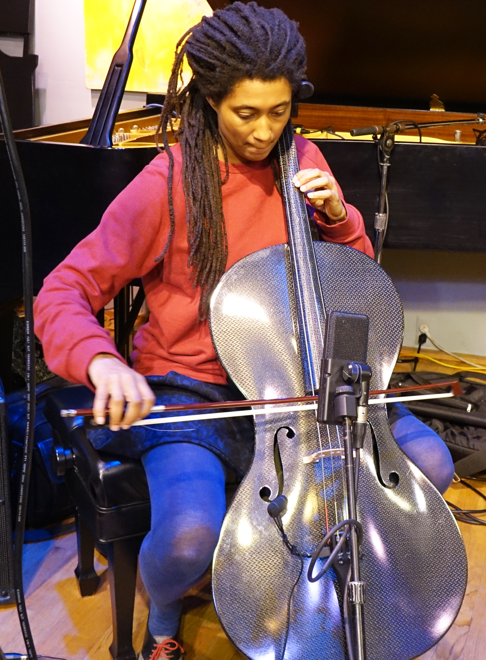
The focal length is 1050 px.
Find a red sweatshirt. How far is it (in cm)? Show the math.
Location: (169, 278)
Edges: (42, 344), (327, 167)
Apparent size = √((327 - 42)² + (344 - 167)²) = 335 px
Physical size ≈ 65.3 cm
Distance from the camera = focal length · physical size / apparent size = 1050 · 65.3 / 335 = 204.7 cm
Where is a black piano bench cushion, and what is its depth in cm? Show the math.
Location: (99, 474)
Edges: (55, 392), (132, 534)
Apparent size = √((132 - 55)² + (534 - 392)²) = 162 px
Physical size ≈ 30.2 cm
Distance from the camera = focal length · physical size / apparent size = 1050 · 30.2 / 162 = 195.7 cm
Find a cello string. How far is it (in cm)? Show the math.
Location: (304, 289)
Edges: (288, 125), (328, 530)
Apparent size = √((328 - 288)² + (530 - 125)²) = 407 px
Physical size ≈ 78.2 cm
Distance from the camera = focal length · physical size / apparent size = 1050 · 78.2 / 407 = 201.7 cm
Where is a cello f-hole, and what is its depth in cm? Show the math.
Location: (279, 457)
Edges: (277, 496), (283, 426)
Apparent size = √((283 - 277)² + (496 - 426)²) = 70 px
Physical size ≈ 11.8 cm
Distance from the camera = focal length · physical size / apparent size = 1050 · 11.8 / 70 = 177.0 cm
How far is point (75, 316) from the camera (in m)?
1.815
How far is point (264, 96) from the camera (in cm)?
192.7
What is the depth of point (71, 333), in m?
1.774
